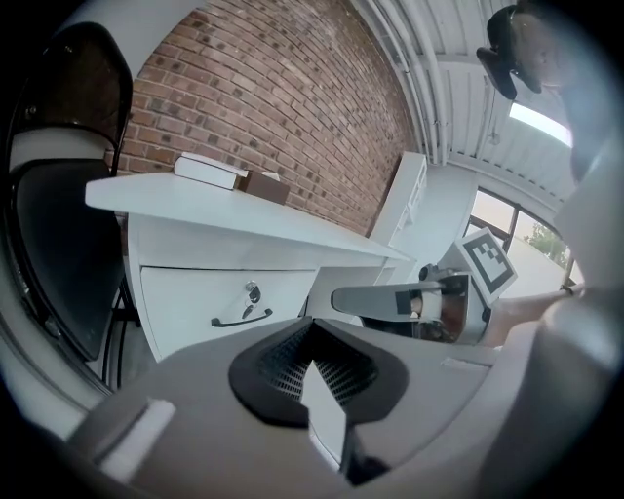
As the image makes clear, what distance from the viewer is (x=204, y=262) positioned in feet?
0.55

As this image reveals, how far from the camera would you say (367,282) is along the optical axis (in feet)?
2.53

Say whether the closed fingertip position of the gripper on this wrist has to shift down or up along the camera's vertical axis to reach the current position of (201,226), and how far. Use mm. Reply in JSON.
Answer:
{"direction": "up", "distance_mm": 78}

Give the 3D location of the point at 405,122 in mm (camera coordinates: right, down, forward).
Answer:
(1201, -1617, 1362)

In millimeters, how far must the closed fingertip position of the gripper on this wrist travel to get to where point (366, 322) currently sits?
69

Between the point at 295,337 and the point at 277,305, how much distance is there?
23.3 cm

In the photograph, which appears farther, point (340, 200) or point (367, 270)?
point (340, 200)

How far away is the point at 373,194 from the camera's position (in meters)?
1.52

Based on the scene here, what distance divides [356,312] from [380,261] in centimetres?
61.1

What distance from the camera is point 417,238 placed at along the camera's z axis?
2286mm

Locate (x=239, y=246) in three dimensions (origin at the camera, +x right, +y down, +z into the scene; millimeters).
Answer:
(-101, -2, 193)

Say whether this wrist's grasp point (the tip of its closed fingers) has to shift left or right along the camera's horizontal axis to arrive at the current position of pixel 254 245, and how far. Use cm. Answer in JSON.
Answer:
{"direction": "left", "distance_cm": 9.1}

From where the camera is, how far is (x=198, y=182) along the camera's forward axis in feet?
0.98

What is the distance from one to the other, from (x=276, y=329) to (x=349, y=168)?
4.112 feet

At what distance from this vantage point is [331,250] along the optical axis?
356 millimetres

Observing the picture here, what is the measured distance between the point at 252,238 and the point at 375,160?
1548 millimetres

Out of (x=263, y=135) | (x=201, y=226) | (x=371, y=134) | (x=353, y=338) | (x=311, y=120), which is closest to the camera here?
(x=353, y=338)

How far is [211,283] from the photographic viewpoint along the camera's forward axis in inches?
7.29

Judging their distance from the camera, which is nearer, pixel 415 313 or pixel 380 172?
pixel 415 313

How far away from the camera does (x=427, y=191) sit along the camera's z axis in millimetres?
2243

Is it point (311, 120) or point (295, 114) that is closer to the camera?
point (295, 114)

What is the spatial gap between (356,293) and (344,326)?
0.186ft

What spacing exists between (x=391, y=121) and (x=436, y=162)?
1.79 m

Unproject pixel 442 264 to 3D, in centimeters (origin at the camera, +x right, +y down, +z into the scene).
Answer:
(15.7, 2.1, 14.3)

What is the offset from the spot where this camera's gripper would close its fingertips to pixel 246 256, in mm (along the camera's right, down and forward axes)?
(-105, -40, 97)

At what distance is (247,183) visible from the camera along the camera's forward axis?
1.815 ft

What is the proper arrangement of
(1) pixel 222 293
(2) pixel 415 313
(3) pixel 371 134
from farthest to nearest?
(3) pixel 371 134
(1) pixel 222 293
(2) pixel 415 313
